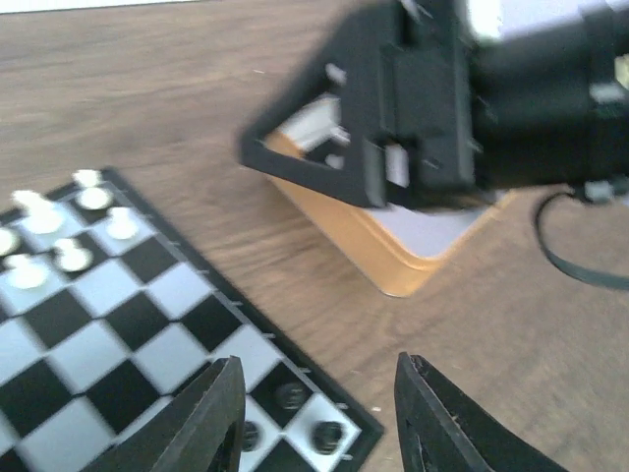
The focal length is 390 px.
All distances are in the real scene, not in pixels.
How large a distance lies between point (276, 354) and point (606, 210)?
0.43 m

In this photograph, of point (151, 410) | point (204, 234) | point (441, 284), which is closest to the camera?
point (151, 410)

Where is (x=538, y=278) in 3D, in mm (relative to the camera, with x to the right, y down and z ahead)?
(206, 37, 358)

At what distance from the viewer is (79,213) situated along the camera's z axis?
0.27 metres

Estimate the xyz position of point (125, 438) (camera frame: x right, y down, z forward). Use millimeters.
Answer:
(-103, 106, 203)

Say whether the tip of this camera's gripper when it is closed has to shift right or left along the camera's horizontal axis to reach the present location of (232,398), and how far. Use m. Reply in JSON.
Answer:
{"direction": "left", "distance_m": 0.019}

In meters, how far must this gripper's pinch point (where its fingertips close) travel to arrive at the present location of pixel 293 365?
0.16

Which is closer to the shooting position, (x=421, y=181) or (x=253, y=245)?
(x=421, y=181)

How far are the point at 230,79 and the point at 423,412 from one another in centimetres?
43.2

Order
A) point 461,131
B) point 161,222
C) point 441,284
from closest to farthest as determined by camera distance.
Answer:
point 461,131, point 161,222, point 441,284

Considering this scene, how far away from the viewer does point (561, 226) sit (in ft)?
1.34

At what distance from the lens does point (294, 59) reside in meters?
0.48

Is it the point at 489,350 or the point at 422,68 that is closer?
the point at 422,68

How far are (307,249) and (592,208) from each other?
0.35 m

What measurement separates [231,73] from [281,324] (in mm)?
306

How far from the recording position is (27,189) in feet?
0.97

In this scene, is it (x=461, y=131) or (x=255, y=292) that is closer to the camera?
(x=461, y=131)

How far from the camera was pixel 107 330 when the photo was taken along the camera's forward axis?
0.23 m

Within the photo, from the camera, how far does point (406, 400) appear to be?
0.282ft

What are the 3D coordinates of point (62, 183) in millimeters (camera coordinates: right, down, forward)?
(-205, -45, 305)

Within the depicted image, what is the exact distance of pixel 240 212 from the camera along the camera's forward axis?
1.072 feet

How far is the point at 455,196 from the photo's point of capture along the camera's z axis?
0.384 feet

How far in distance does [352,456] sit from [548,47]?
0.22 meters

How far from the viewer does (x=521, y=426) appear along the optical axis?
0.27 m

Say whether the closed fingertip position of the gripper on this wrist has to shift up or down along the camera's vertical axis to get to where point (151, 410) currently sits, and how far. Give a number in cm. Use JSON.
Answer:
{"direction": "down", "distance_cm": 6.1}

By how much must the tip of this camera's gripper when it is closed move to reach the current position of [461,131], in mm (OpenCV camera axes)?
(40, -66, 15)

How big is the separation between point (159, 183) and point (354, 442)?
0.25 m
